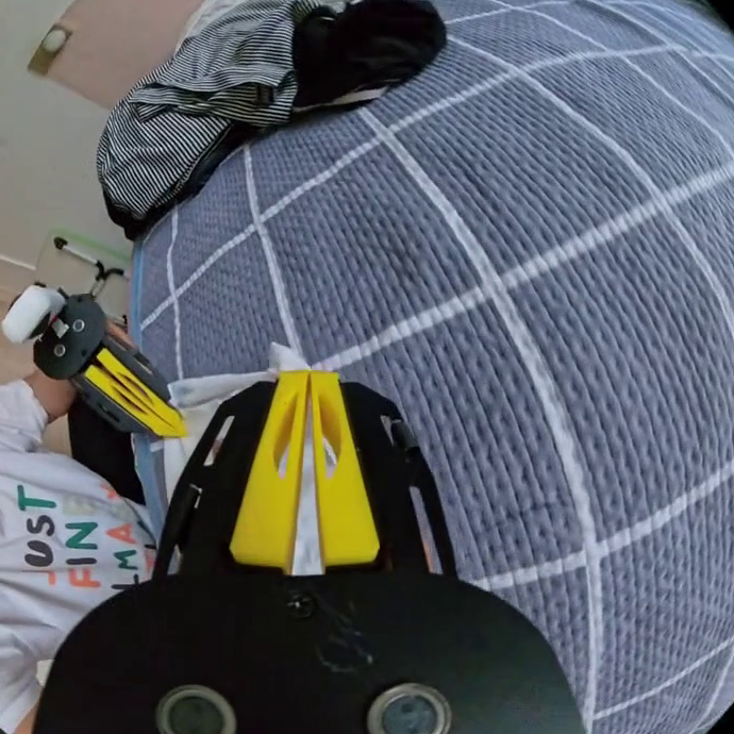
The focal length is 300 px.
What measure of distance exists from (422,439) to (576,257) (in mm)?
142

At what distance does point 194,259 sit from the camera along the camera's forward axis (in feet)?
0.933

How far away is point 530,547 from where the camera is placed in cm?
13.5

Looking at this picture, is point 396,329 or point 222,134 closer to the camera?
point 396,329

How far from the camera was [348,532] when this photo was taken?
0.062m

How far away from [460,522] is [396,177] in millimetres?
239

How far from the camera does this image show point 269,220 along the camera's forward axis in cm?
24.5

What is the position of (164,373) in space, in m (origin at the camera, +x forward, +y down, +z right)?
(0.271, 0.006, -0.216)

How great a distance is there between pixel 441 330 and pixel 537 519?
121mm

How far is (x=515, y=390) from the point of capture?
0.154 metres

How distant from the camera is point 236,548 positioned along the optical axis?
5.4 centimetres

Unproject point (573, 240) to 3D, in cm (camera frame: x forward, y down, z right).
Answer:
(15.0, -7.5, 12.7)

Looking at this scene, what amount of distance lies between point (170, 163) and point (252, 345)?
28.0 cm

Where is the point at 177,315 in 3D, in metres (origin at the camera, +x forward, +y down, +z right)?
(0.278, -0.058, -0.204)

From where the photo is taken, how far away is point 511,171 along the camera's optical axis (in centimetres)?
17.0

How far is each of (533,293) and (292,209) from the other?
0.203 meters

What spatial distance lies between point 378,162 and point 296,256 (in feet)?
0.343

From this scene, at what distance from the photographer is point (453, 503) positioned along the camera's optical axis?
15.6cm

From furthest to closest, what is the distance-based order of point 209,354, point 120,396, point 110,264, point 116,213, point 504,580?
point 110,264, point 116,213, point 209,354, point 120,396, point 504,580

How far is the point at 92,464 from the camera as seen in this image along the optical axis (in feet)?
1.164

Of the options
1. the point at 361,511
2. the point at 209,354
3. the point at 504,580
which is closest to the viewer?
the point at 361,511

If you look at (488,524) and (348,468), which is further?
(488,524)

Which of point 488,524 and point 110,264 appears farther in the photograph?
point 110,264
